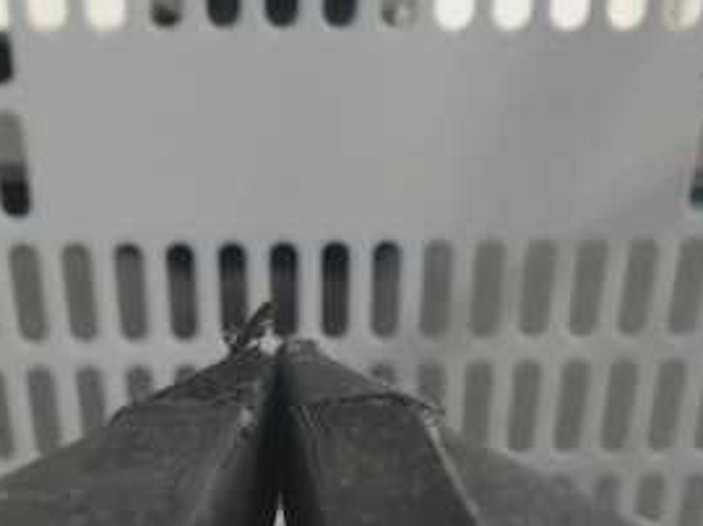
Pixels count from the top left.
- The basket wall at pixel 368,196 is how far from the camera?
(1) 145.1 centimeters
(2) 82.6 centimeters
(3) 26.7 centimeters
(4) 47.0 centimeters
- 4
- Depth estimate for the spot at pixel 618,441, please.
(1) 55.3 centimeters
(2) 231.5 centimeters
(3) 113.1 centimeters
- 1
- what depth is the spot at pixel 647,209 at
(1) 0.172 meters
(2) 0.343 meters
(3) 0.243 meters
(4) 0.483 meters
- 4
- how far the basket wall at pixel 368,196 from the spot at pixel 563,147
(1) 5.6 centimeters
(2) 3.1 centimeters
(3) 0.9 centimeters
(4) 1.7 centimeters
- 1
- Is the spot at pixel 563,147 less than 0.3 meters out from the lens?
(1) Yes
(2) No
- 2
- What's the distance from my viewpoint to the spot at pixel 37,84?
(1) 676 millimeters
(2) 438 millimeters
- 2
